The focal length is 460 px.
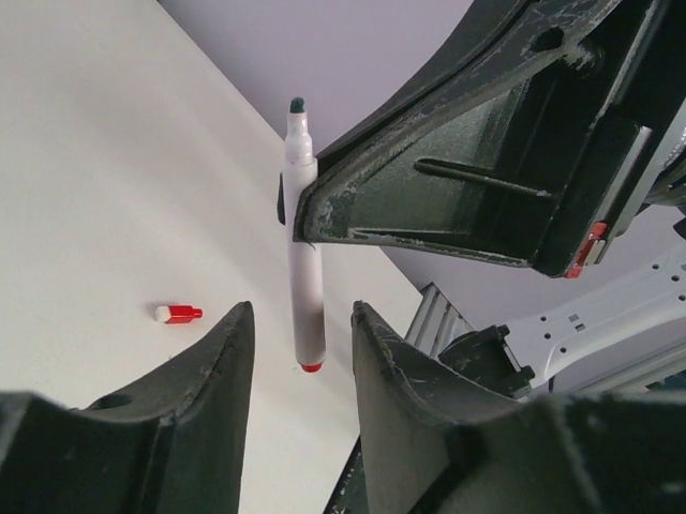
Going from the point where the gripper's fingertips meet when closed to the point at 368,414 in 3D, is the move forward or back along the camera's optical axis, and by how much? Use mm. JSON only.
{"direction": "back", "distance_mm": 42}

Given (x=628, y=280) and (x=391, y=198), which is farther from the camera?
(x=628, y=280)

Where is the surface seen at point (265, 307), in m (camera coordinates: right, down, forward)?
(-0.085, 0.055, 0.494)

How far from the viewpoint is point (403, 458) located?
6.9 centimetres

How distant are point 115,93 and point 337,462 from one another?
48.0cm

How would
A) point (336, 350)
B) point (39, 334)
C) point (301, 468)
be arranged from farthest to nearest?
point (336, 350) → point (301, 468) → point (39, 334)

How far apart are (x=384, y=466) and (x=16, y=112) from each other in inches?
18.93

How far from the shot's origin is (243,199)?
23.08 inches

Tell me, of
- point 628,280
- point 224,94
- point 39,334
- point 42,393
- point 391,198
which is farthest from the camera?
point 224,94

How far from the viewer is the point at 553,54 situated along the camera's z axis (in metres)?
0.123

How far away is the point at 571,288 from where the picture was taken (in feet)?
2.496

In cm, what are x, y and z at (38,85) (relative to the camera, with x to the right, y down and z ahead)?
(-31.4, -17.7, 44.7)

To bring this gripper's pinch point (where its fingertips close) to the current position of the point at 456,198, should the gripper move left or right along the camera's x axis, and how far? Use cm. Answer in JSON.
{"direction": "right", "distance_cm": 4.7}

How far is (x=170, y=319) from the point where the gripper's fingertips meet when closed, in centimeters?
27.9

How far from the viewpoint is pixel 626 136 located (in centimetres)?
13.5

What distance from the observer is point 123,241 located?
16.09 inches

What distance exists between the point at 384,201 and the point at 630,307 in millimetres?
410

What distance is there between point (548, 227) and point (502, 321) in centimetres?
71.3

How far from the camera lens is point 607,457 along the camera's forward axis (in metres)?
0.033

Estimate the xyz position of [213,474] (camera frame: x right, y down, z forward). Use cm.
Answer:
(-2.3, 3.9, 8.1)

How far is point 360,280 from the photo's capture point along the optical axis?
0.675 m

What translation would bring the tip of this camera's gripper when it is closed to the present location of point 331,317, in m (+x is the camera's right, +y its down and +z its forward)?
(-0.002, 0.056, 0.419)

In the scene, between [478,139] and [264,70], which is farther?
[264,70]

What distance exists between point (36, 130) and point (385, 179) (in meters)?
0.428

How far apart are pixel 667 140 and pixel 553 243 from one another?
4.2 cm

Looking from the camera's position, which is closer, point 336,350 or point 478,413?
point 478,413

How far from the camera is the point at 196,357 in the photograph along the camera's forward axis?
96mm
